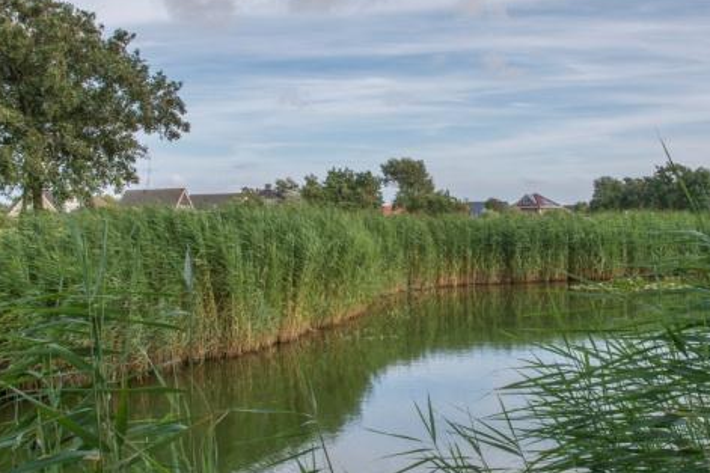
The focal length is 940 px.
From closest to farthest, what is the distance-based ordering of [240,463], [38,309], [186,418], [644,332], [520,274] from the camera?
[38,309]
[186,418]
[644,332]
[240,463]
[520,274]

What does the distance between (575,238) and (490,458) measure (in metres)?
14.2

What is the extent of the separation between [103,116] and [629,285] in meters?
23.1

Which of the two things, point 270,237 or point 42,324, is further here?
point 270,237

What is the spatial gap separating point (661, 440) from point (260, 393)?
5.88m

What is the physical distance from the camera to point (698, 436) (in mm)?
2745

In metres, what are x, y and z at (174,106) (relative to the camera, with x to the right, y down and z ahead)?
(-5.18, -3.76, 27.20)

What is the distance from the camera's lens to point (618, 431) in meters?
2.90

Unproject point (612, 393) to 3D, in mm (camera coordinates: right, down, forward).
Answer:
(870, 532, 3122)

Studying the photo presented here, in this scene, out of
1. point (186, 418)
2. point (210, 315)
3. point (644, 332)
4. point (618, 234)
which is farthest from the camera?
point (618, 234)

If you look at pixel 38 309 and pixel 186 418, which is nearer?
pixel 38 309

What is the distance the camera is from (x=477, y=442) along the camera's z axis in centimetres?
317

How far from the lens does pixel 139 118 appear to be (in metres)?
25.9

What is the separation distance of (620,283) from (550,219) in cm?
1706

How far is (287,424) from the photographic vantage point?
702 cm

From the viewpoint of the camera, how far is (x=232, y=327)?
10.7 m

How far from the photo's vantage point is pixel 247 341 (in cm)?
1086

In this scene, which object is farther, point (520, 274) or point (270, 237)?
point (520, 274)

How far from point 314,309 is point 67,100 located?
43.8ft

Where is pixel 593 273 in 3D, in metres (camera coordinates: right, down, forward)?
(4.87, 0.76, 18.89)

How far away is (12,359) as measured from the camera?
2388mm

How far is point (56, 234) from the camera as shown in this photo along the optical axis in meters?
9.18

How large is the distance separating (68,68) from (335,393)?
1848cm
